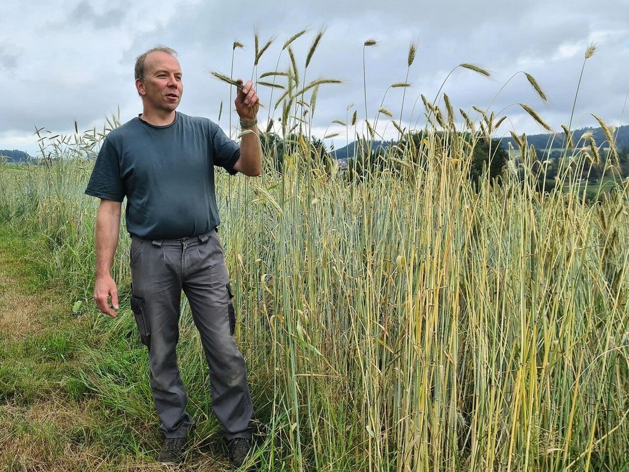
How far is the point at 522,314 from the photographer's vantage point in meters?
1.66

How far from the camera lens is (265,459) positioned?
219 centimetres

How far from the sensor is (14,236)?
23.8 feet

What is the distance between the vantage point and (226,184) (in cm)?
374

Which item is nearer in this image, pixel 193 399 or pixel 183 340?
pixel 193 399

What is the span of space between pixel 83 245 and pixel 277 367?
11.9 ft

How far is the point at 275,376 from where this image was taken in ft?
7.55

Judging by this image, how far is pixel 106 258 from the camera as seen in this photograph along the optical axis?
230 centimetres

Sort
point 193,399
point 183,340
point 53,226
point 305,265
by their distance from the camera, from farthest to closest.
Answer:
point 53,226
point 183,340
point 193,399
point 305,265

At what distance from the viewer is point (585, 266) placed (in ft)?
6.78

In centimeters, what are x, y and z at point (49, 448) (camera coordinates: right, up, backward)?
(-127, -102, -238)

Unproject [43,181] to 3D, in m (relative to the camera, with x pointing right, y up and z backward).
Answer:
(-4.12, 0.83, -7.55)

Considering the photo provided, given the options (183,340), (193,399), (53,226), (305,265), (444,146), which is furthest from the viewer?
(53,226)

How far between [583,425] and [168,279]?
1.77m

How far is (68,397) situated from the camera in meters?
2.88

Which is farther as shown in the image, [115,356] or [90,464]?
[115,356]

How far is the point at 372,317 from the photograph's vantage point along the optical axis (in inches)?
81.4

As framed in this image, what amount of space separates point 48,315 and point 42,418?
176cm

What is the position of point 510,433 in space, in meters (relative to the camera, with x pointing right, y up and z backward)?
(0.65, -0.65, -1.69)

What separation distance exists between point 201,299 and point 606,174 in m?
1.87

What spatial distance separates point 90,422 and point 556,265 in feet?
7.79

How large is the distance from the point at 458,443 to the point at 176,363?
131 cm
